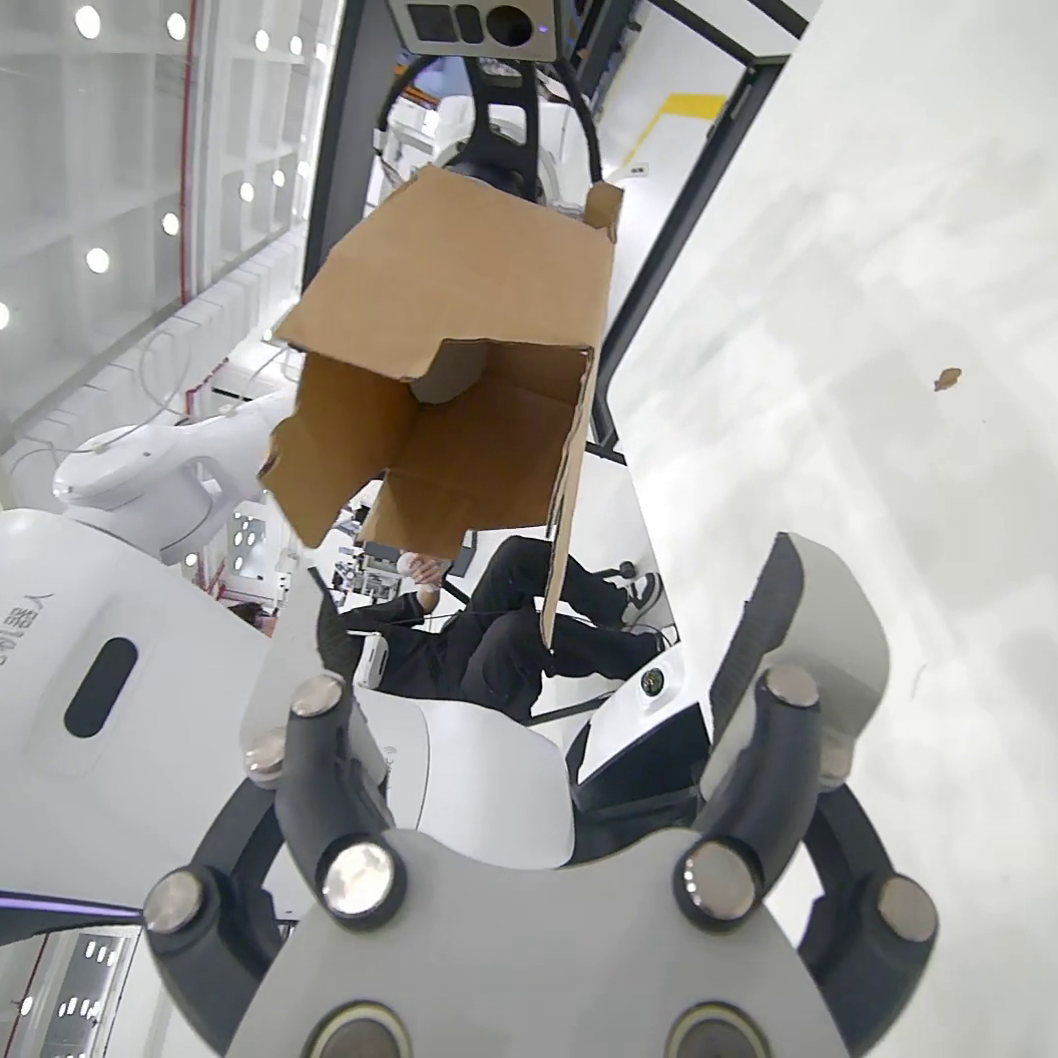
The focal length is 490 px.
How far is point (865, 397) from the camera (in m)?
0.284
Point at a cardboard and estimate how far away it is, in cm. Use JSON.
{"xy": [471, 292], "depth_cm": 14.2}
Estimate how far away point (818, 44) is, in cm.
39.3
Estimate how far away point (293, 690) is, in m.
0.086
